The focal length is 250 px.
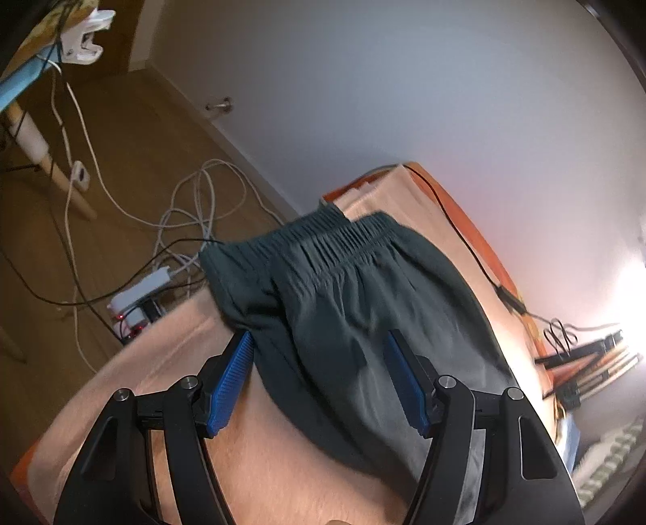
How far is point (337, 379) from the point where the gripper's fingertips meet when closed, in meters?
0.029

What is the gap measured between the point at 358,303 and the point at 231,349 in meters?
0.074

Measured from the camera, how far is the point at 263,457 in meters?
0.082

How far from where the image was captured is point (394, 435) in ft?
0.330

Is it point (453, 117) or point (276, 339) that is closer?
point (276, 339)

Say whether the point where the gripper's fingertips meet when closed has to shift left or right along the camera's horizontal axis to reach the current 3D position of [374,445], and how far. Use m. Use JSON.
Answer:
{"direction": "right", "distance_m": 0.027}

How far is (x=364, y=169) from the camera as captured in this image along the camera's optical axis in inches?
18.34

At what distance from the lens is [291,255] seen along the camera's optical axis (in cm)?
13.4

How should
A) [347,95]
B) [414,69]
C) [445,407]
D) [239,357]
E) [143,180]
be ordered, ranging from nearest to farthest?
1. [445,407]
2. [239,357]
3. [414,69]
4. [347,95]
5. [143,180]

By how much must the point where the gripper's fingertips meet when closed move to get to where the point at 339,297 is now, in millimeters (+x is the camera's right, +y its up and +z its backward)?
(11, 20, -4)

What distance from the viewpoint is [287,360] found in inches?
4.45

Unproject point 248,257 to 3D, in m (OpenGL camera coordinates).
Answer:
(-0.039, 0.007, -0.130)

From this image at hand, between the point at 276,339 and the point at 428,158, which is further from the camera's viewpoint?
the point at 428,158

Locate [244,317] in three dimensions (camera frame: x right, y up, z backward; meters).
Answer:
(-0.037, -0.023, -0.115)

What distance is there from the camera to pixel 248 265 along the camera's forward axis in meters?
0.128

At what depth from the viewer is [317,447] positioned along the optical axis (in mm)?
98

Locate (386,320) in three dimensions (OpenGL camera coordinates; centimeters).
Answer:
(3.9, -2.9, -13.8)

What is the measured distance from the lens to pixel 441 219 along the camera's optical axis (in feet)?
0.980

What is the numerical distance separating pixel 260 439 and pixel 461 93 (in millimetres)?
482

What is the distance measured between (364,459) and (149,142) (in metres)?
0.794

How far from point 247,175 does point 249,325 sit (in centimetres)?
61.3

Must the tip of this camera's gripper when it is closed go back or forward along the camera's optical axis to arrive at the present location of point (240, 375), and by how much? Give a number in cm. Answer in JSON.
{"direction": "back", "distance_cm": 3.9}

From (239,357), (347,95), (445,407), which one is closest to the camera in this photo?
(445,407)

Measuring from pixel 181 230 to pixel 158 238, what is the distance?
0.057 meters

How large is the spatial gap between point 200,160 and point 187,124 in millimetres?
180

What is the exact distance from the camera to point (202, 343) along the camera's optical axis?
0.332 feet

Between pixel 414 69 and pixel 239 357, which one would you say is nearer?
pixel 239 357
